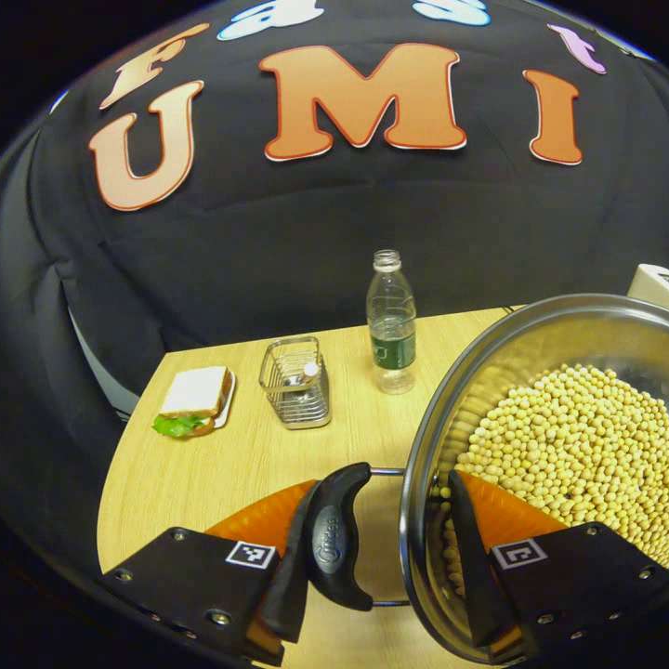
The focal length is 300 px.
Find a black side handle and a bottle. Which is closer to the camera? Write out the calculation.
Black side handle: at (332, 537), depth ≈ 8.5 cm
Bottle: at (390, 294), depth ≈ 30.7 cm
Comparison: 8.5 < 30.7
Answer: black side handle
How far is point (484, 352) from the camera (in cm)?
14.7
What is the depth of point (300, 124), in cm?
32.7
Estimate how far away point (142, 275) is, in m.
0.459
